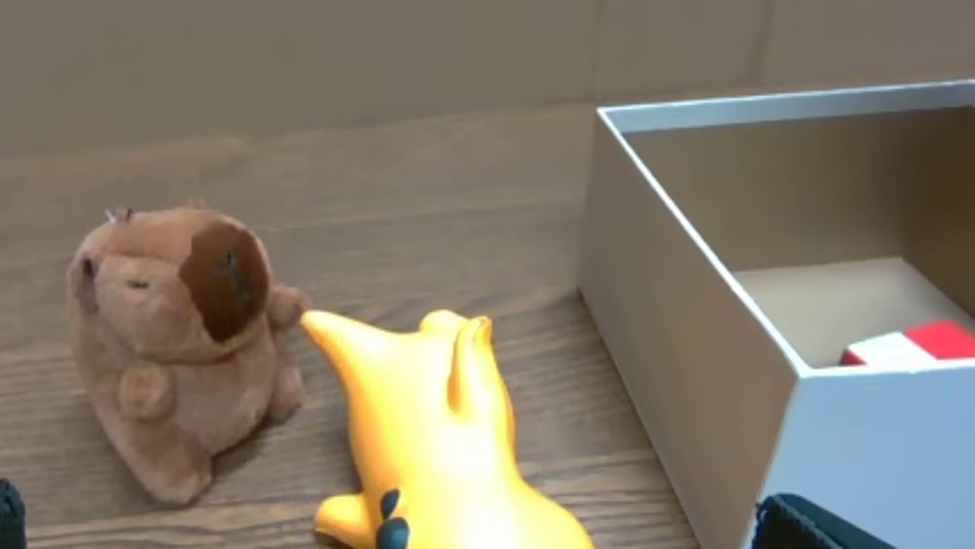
The brown plush toy at (181, 310) lies at roughly 0.26 m from the camera.
Edge to edge, the brown plush toy at (181, 310) spans 0.09 m.
The camera is separated from the yellow toy at (479, 547) by 0.20 m.
